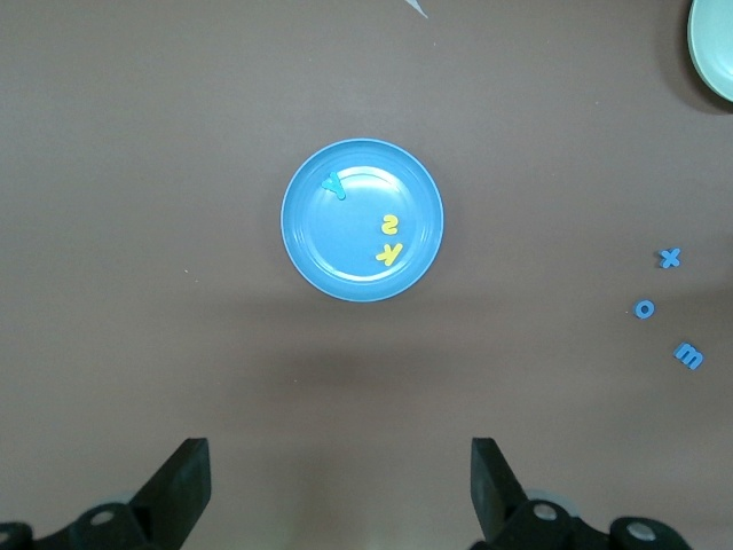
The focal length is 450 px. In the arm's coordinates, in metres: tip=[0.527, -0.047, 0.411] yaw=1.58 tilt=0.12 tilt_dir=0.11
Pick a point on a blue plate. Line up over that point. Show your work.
Blue plate: pixel (362, 206)
Spot straight below the gripper: (357, 261)
Error right in the picture ≈ 0.009 m
Error up in the picture ≈ 0.068 m
Picture right, in the arm's axes = (cos(yaw), sin(yaw)) = (cos(1.58), sin(1.58)) = (-0.009, 1.000)
Picture up, in the arm's axes = (-sin(yaw), cos(yaw)) = (-1.000, -0.009)
Move = error right × picture right + error up × picture up = 0.009 × (-0.009, 1.000) + 0.068 × (-1.000, -0.009) = (-0.068, 0.008) m
Goal = tip + move = (0.527, -0.047) + (-0.068, 0.008) = (0.459, -0.039) m
Distance to move = √((-0.068)² + 0.008²) = 0.068 m
Lined up before the move (within 0.02 m)? 0.068 ≥ 0.02, so no
